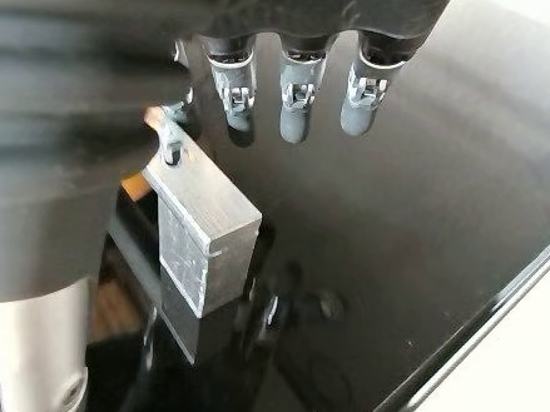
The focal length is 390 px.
Comparing how far the spot at pixel (75,353) and the spot at pixel (41,194) are from the camera, the nearer is the spot at pixel (41,194).
Comparing how far the spot at pixel (45,262) and the spot at pixel (233,53) are from the camera, the nearer is the spot at pixel (45,262).
Along the camera's viewing axis, the spot at pixel (43,301) is 0.08 metres out.
